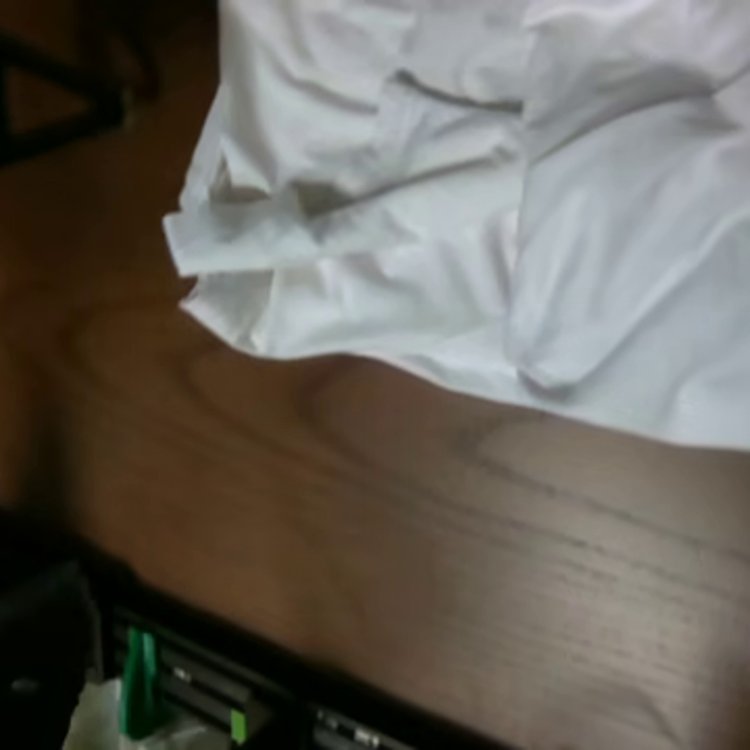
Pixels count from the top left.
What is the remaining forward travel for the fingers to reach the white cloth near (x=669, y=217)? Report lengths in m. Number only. 0.177
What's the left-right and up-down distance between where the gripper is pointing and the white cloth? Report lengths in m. right 0.088, up 0.020
